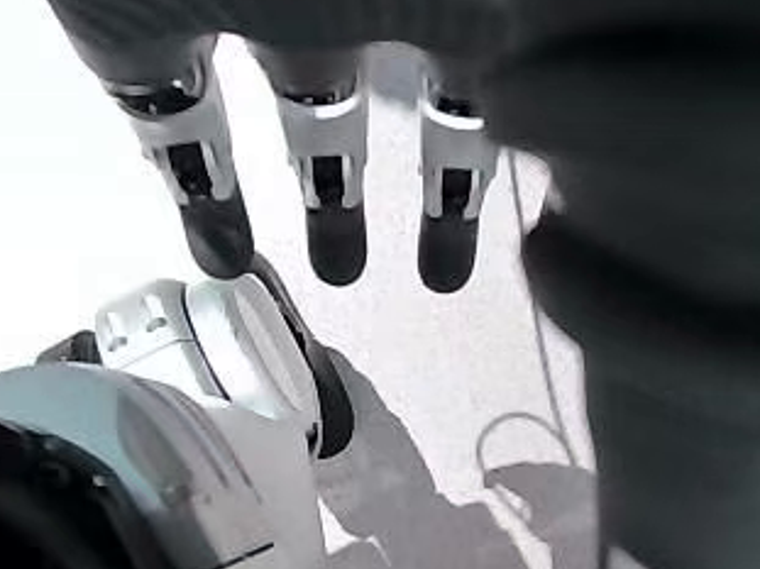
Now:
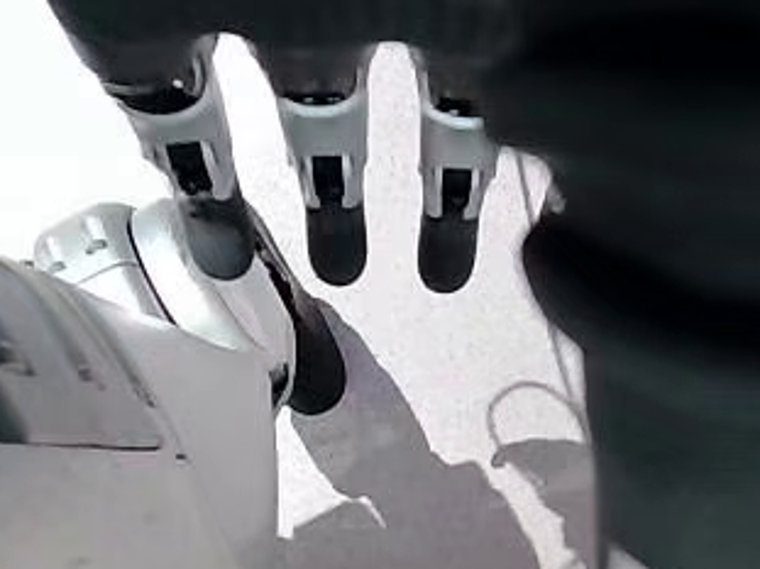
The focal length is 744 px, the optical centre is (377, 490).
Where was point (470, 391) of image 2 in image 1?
[473, 437]
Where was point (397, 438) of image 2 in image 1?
[401, 480]
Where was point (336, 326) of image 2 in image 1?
[345, 373]
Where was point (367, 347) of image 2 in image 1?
[375, 394]
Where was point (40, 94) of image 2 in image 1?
[70, 153]
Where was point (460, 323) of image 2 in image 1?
[464, 372]
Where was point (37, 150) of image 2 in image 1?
[65, 205]
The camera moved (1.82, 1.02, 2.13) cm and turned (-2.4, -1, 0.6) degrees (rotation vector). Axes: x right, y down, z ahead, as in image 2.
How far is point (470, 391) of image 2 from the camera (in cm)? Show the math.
In image 1: (473, 437)
Lens distortion: small
Corrected for the turn = (473, 437) rotated by (2.4, 1, -0.6) degrees = (486, 404)
Parallax in x = 486 - 470 = 16 px
Pixels from centre = 486 - 377 = 109 px
Depth = (focal length * move right - pixels from centre * move ahead) / parallax = (744 * 1.82 - 109 * 2.13) / 16 = (1354.08 - 232.17) / 16 = 1121.91 / 16 = 70.1 cm
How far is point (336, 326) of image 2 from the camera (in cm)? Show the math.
In image 1: (345, 373)
Lens distortion: small
Corrected for the turn = (345, 373) rotated by (2.4, 1, -0.6) degrees = (356, 341)
Parallax in x = 356 - 336 = 20 px
Pixels from centre = 356 - 377 = -21 px
Depth = (focal length * move right - pixels from centre * move ahead) / parallax = (744 * 1.82 - (-21) * 2.13) / 20 = (1354.08 - (-44.73)) / 20 = 1398.81 / 20 = 69.9 cm
